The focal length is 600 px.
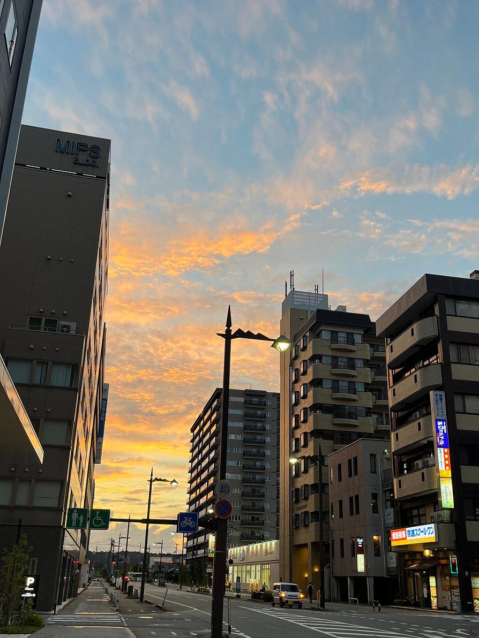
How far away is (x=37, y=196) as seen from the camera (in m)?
45.9

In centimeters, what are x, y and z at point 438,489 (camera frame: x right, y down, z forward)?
(1404, 1203, 4109)

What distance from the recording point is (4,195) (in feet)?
74.2

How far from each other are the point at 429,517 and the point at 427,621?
13320 millimetres

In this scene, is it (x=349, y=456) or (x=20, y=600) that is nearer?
(x=20, y=600)

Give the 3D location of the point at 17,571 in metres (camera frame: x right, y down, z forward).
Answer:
(-7.28, 8.32, 19.58)

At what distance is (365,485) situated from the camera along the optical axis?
2136 inches

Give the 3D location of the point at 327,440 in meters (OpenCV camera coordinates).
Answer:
(10.78, 14.99, 72.46)

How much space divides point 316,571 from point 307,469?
11738 mm

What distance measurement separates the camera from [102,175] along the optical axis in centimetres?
4865

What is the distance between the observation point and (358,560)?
52020 millimetres

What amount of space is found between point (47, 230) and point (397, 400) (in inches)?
1225

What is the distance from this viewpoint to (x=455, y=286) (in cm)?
4704

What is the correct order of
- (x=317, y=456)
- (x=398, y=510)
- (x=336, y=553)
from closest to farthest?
1. (x=398, y=510)
2. (x=336, y=553)
3. (x=317, y=456)

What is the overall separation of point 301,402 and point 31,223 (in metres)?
43.5

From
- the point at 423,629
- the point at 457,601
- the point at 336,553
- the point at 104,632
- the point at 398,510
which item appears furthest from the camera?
the point at 336,553

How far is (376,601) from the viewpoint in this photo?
40198 mm

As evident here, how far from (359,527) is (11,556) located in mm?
40183

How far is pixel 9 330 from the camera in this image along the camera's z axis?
38868 millimetres

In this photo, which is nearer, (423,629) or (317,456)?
(423,629)

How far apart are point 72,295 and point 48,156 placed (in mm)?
12300

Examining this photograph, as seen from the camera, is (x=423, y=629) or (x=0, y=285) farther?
(x=0, y=285)

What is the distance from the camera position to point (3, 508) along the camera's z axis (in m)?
34.7
